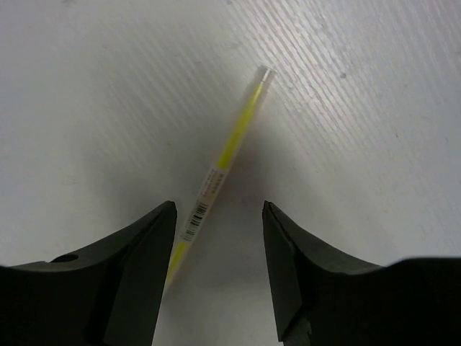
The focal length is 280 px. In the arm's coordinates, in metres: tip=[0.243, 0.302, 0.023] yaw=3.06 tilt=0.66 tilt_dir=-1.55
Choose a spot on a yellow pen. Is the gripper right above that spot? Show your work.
Yellow pen: pixel (218, 172)
Spot straight below the gripper: (220, 203)
Gap right in the picture ~ -0.001 m
Gap up in the picture ~ 0.018 m
Picture right, in the arm's axes = (cos(yaw), sin(yaw)) = (cos(3.06), sin(3.06)) = (-0.997, 0.082)
Picture up, in the arm's axes = (-sin(yaw), cos(yaw)) = (-0.082, -0.997)
Move = gap right * picture right + gap up * picture up = -0.001 * (-0.997, 0.082) + 0.018 * (-0.082, -0.997) = (0.000, -0.018) m
Goal = tip + move = (0.243, 0.302) + (0.000, -0.018) = (0.243, 0.284) m
Length of the move = sqrt(0.000**2 + (-0.018)**2) = 0.018 m
Lined up (within 0.02 m)? 0.018 < 0.02, so yes
